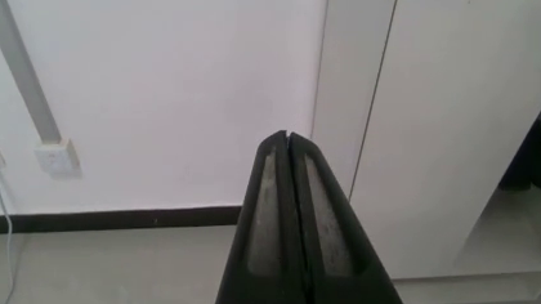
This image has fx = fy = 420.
### Along the viewing direction, how far away is the spot at (452, 168), in inches?
20.7 inches

### Is the spot at (36, 120) further back in the scene than the spot at (428, 61)? (Y/N)
Y

### Is the spot at (535, 169) further away from the camera than the spot at (202, 284)? (Y/N)
N

### Where along the depth axis is the spot at (16, 220), counting from the camera, in inches?
31.6 inches

### How much distance separates the camera from the spot at (196, 209), in inches?
32.7 inches

